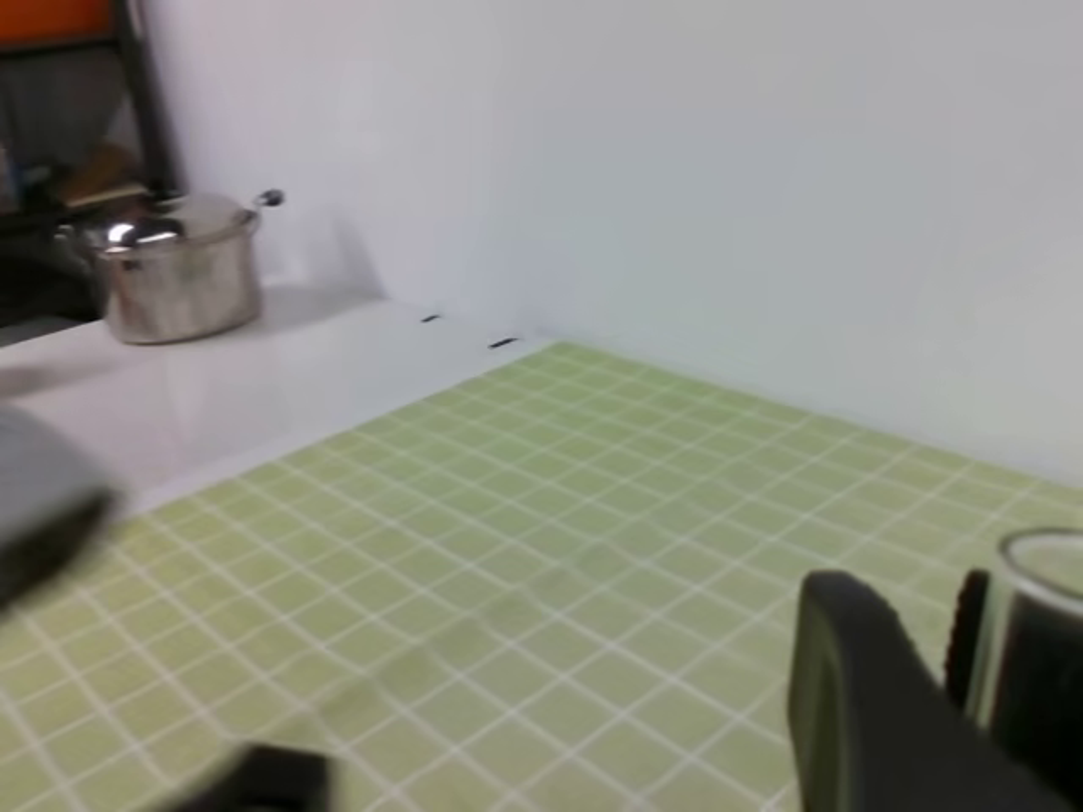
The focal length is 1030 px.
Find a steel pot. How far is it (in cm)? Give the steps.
Position in the image: (171, 261)
Endpoints: (171, 200), (180, 340)
Size in pixels = √((180 - 171)² + (340 - 200)²) = 140 px
Physical size ≈ 17.6 cm
Depth = focal length · physical size / size in pixels = 1030 · 17.6 / 140 = 129.5 cm
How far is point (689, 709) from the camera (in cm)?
55.8
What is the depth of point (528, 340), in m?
1.142
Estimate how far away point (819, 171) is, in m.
0.815
